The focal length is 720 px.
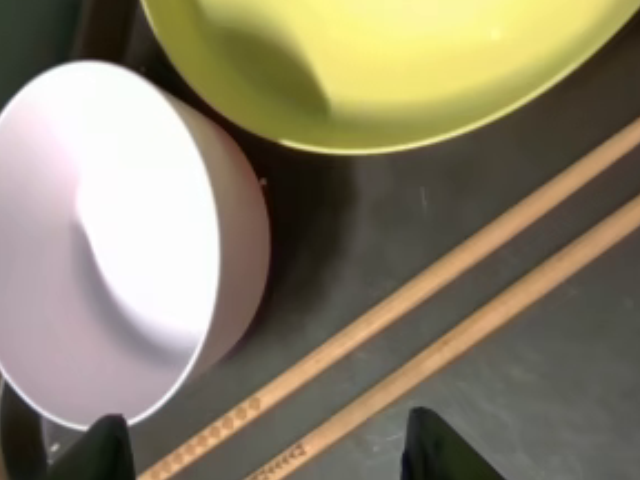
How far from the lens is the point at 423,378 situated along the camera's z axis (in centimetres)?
22.4

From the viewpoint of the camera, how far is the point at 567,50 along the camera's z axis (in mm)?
188

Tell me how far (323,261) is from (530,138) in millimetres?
75

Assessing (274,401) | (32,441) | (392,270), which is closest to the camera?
(392,270)

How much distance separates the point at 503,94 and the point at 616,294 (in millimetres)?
60

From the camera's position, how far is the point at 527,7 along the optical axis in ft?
0.654

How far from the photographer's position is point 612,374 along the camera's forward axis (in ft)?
0.652

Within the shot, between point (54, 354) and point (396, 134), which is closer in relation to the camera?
point (396, 134)

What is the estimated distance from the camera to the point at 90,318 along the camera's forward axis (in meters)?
0.274

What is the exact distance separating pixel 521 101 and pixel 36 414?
24.0 centimetres

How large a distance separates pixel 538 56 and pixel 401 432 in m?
0.118

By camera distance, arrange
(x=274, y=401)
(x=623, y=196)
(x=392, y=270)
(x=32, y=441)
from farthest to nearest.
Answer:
(x=32, y=441) > (x=274, y=401) > (x=392, y=270) > (x=623, y=196)

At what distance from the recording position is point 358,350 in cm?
23.4

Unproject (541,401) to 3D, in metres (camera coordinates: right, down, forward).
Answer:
(0.061, 0.044, 0.208)

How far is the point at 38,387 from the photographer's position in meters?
0.244

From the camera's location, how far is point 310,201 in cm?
24.1

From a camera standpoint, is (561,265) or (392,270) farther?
(392,270)

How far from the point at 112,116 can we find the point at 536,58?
14.3cm

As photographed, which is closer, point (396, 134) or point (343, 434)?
point (396, 134)

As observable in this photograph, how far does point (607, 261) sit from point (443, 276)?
0.045 m

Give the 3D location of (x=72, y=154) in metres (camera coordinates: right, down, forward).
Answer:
(-0.095, -0.033, 0.266)

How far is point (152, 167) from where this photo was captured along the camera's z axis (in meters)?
0.265

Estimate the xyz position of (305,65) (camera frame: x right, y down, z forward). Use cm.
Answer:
(-0.5, -5.7, 23.4)
